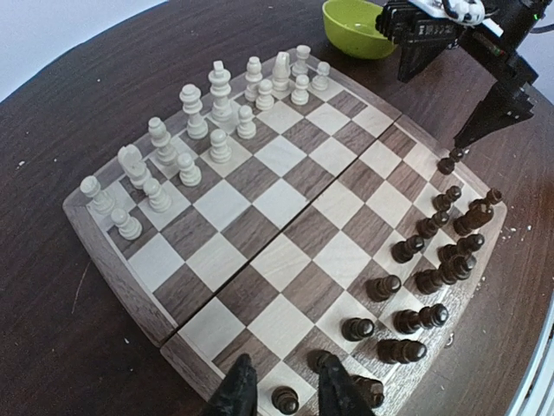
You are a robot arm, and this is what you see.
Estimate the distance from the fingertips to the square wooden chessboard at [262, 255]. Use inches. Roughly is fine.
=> 4in
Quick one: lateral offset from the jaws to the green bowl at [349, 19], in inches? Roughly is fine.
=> right by 3in
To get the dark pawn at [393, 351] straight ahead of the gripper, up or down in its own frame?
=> down
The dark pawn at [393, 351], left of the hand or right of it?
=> right
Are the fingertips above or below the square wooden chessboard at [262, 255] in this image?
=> below
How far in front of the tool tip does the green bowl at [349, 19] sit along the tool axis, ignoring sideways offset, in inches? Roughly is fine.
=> 14in
